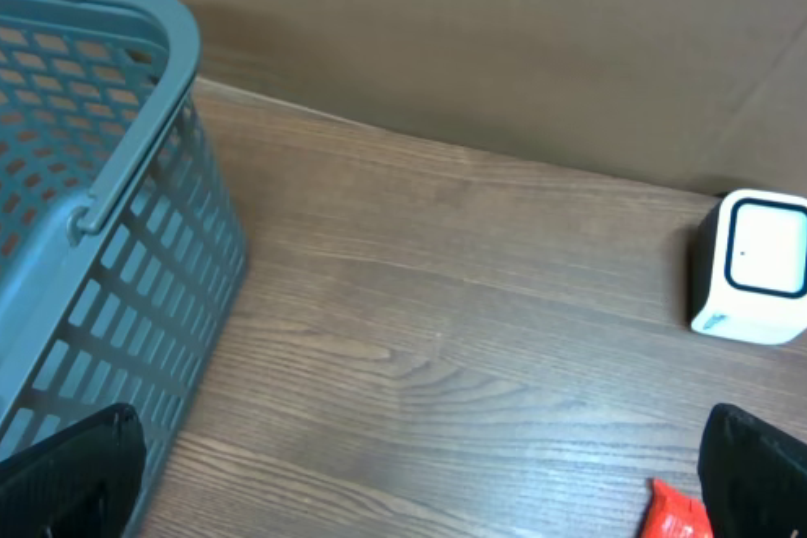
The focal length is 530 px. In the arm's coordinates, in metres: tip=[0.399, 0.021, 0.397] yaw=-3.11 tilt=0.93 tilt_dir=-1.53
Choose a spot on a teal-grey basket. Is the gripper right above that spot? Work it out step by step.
Teal-grey basket: at (70, 238)
Going straight down, the gripper lands at: (414, 501)
Offset right in the image ≈ -0.182 m
Offset up in the image ≈ 0.116 m
Image right, in the arm's axes = (cos(yaw), sin(yaw)) = (cos(-3.11), sin(-3.11)) = (-1.000, -0.032)
Image up, in the arm's axes = (-sin(yaw), cos(yaw)) = (0.032, -1.000)
Move = offset right * image right + offset up * image up = -0.182 * (-1.000, -0.032) + 0.116 * (0.032, -1.000) = (0.186, -0.110) m
Target = tip + move = (0.399, 0.021) + (0.186, -0.110) = (0.585, -0.089) m
Distance to move = sqrt(0.186^2 + (-0.110)^2) = 0.216 m
Lined up (within 0.02 m)? 0.216 >= 0.02, so no
